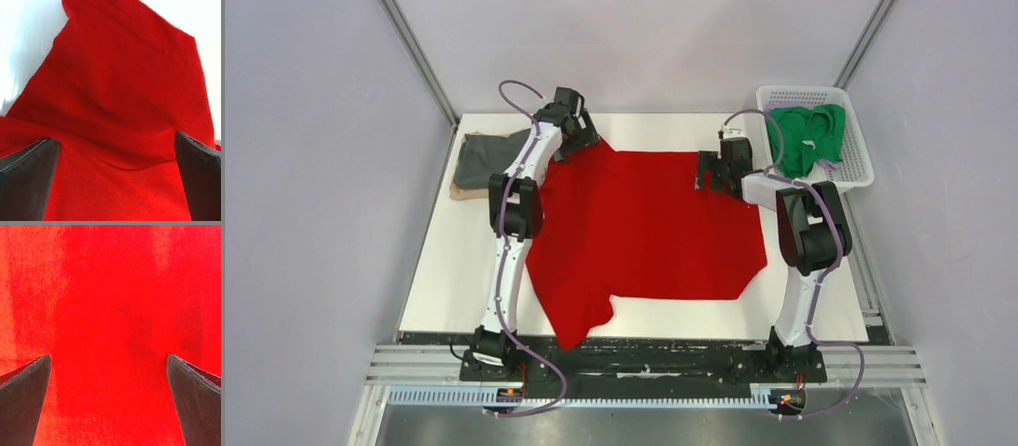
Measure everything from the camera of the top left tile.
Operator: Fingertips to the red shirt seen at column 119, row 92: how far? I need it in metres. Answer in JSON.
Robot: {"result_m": 0.033}
